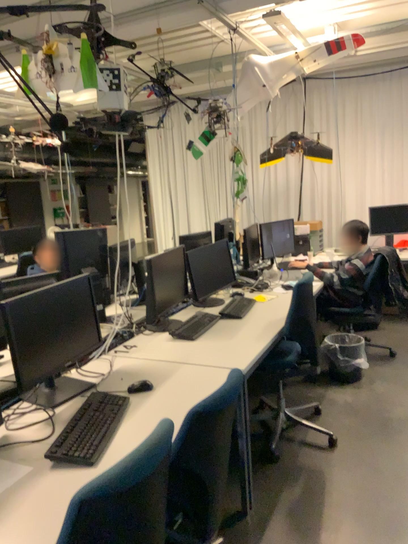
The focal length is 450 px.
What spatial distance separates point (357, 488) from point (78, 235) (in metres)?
2.21

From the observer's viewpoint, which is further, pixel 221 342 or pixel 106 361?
pixel 221 342

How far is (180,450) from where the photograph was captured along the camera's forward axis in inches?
54.4

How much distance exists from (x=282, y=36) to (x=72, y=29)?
2.43 m

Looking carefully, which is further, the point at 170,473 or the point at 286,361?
the point at 286,361

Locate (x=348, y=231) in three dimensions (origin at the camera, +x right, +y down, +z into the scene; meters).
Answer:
(1.30, -0.31, 4.04)

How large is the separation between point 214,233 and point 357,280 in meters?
1.50

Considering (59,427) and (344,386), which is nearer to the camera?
(59,427)

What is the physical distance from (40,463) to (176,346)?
1140 mm

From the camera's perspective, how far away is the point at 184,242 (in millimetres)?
3430

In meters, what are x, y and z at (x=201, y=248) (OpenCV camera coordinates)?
(-0.01, -0.13, 3.31)

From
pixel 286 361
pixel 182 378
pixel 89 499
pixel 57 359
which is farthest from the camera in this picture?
pixel 286 361

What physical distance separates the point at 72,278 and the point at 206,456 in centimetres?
109

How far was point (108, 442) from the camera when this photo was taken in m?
1.56

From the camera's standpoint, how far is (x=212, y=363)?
2.25m

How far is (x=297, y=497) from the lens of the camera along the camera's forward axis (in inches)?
90.6

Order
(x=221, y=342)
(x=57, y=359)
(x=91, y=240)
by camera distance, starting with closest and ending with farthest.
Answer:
(x=57, y=359) < (x=221, y=342) < (x=91, y=240)

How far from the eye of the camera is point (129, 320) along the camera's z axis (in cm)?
294

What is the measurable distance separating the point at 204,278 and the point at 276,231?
1.61 m

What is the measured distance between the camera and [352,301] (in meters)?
3.92

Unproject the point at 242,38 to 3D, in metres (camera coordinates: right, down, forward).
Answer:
(0.31, -1.82, 3.63)

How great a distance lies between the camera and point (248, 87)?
4.11 m

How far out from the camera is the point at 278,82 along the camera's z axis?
4266 mm
